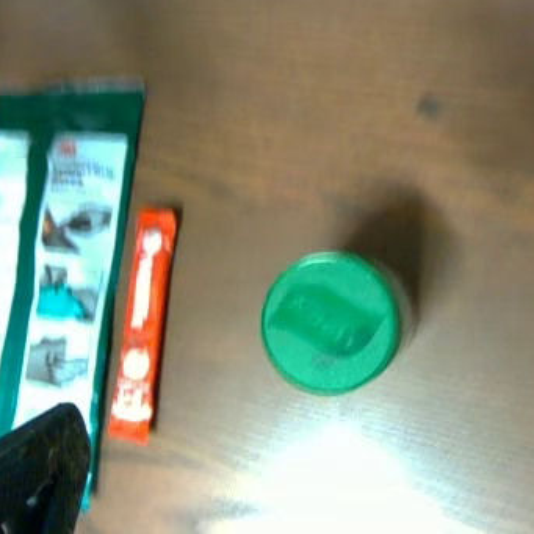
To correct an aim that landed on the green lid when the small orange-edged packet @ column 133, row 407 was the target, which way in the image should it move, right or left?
left

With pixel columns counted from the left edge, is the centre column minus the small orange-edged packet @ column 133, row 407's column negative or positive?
positive

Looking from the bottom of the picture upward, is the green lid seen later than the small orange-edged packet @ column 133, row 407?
yes

